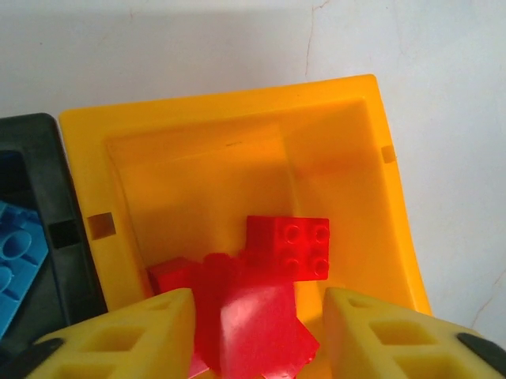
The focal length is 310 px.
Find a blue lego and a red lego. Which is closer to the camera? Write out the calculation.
Blue lego: pixel (24, 246), depth: about 13.1 cm
Red lego: pixel (287, 246), depth: about 15.3 cm
Depths: 13.1 < 15.3
Closer to the camera: blue lego
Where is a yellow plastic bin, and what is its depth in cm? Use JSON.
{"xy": [171, 174], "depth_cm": 16.9}
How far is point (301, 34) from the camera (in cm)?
20.8
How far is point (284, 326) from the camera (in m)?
0.133
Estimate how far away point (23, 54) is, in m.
0.151
